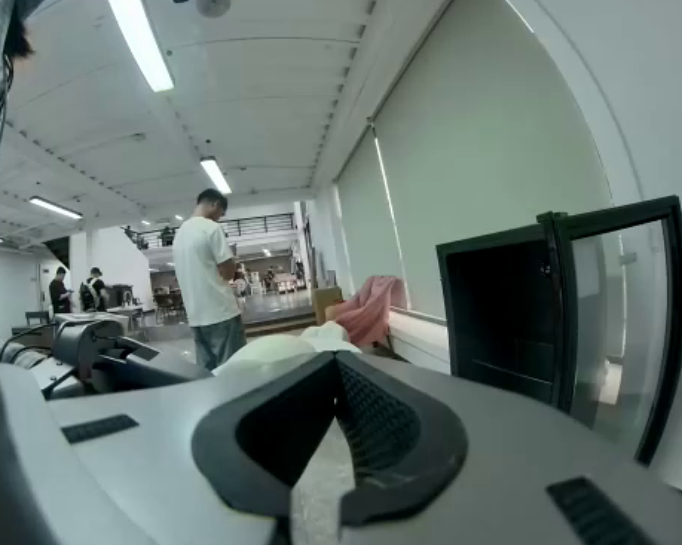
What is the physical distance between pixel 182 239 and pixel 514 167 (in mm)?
1770

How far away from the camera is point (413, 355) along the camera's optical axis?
174.7cm

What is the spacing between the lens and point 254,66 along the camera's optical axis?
1.348 meters

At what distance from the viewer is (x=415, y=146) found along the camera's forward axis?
1.515 meters

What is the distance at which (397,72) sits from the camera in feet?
4.468

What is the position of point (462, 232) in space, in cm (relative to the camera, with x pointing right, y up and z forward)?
(76.2, 23.6, 129.3)

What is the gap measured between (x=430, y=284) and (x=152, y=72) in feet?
8.238

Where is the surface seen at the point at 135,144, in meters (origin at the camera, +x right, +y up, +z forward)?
(-2.435, 1.436, 1.802)

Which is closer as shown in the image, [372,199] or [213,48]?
[213,48]

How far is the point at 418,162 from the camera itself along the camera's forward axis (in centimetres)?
153.0

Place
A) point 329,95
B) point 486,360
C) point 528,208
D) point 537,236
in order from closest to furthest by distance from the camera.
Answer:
point 537,236 → point 486,360 → point 528,208 → point 329,95

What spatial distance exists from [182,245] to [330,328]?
48.61 inches

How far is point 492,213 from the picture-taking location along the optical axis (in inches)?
41.26

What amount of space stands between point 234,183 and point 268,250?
1.689m

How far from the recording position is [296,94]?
6.000 ft

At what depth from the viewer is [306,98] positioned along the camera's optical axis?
6.322ft

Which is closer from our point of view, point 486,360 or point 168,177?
point 486,360

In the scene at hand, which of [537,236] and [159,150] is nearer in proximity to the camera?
[537,236]

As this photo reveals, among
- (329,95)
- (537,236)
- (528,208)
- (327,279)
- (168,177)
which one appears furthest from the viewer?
(327,279)

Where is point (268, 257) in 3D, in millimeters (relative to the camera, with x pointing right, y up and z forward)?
(-1602, 310, 4793)

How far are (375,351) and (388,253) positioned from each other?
3.545 feet

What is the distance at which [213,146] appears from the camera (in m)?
2.350

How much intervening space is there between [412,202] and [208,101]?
216.1 cm
